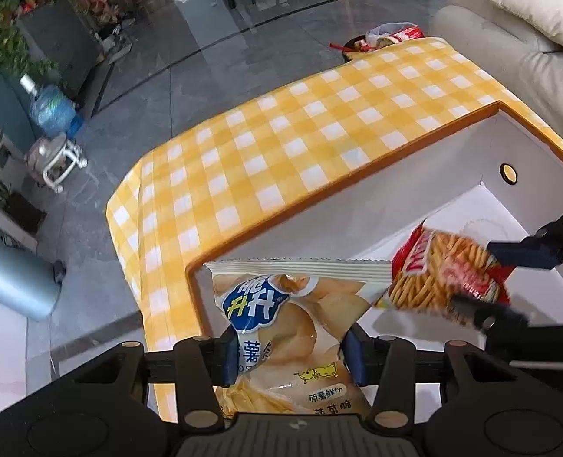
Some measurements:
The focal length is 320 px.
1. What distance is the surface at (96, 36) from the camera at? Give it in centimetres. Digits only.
261.4
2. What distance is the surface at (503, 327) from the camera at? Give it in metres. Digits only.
0.116
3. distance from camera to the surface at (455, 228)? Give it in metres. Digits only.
0.287
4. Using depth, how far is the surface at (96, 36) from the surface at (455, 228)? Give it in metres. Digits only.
3.811
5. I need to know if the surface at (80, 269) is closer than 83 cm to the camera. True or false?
false
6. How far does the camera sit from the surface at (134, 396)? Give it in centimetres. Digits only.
6.8
